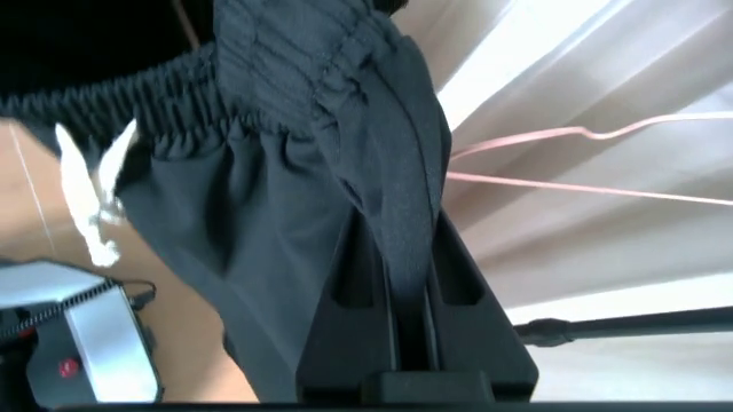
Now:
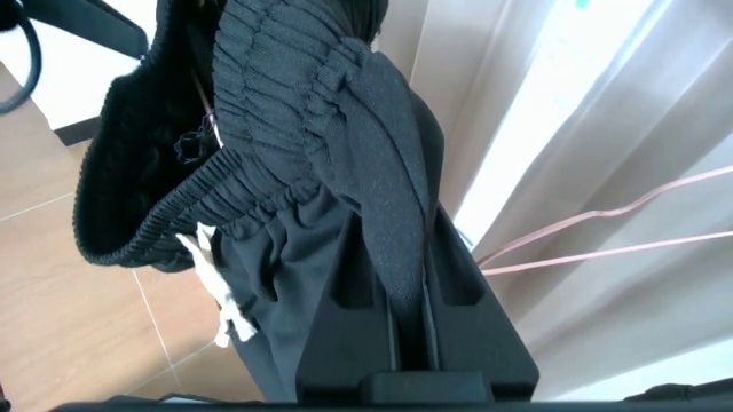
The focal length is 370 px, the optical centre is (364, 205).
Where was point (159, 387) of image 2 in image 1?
[28, 250]
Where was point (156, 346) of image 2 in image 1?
[28, 205]
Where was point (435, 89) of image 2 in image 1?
out of view
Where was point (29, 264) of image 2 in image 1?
out of view
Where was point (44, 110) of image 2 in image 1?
out of view
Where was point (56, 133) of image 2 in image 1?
out of view
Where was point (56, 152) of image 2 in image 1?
out of view
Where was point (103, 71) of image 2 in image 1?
out of view
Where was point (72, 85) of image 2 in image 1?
out of view
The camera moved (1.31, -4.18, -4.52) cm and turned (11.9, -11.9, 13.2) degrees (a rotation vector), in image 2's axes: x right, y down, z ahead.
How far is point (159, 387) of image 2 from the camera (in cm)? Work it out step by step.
Same point in image 1: (28, 250)
Lens distortion: small
Corrected for the turn = (28, 250) rotated by (-11.9, 11.9, -13.2) degrees = (156, 381)
Shift in y = 381 − 387 = -6 px, too small to triangulate
Depth ≈ 102.9 cm
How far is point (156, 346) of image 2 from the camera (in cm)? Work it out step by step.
Same point in image 1: (28, 205)
Lens distortion: small
Corrected for the turn = (28, 205) rotated by (-11.9, 11.9, -13.2) degrees = (153, 338)
Shift in y = 338 − 346 = -8 px, too small to triangulate
Depth ≈ 109.3 cm
